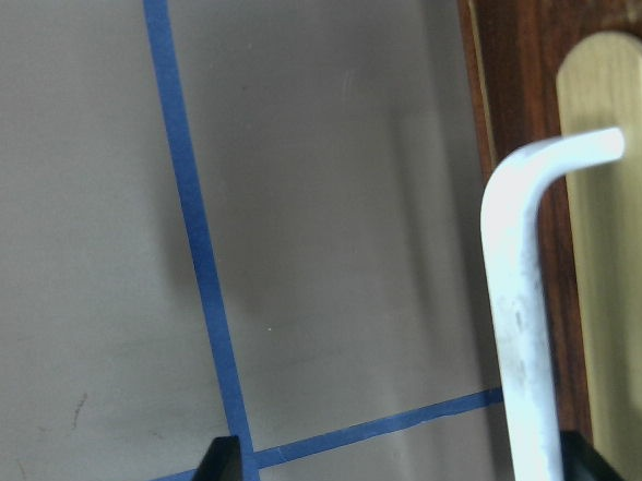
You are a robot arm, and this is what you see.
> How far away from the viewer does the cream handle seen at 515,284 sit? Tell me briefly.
Approximately 13.3 cm.
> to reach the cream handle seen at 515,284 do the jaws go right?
yes
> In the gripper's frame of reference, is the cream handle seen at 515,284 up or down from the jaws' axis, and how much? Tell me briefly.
A correction of 5.5 cm up.
